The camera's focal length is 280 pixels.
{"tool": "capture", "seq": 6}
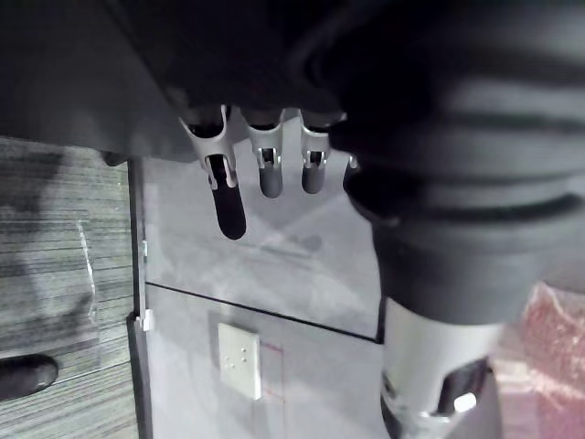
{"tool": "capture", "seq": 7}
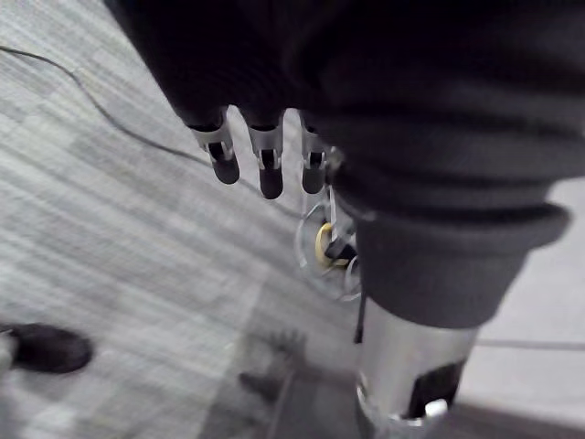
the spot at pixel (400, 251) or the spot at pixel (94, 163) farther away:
The spot at pixel (94, 163).
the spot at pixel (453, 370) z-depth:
12.8 cm.
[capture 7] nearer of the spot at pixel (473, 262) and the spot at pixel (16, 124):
The spot at pixel (473, 262).
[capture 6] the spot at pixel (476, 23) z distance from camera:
3.9 cm.
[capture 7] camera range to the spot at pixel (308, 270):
68.2 cm.
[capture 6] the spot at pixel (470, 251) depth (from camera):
6.2 cm.
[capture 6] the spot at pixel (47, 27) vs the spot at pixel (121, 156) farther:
The spot at pixel (121, 156).
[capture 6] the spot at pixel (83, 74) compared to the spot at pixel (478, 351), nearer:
The spot at pixel (478, 351).
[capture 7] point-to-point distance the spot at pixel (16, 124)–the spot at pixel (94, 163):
12.3 cm.
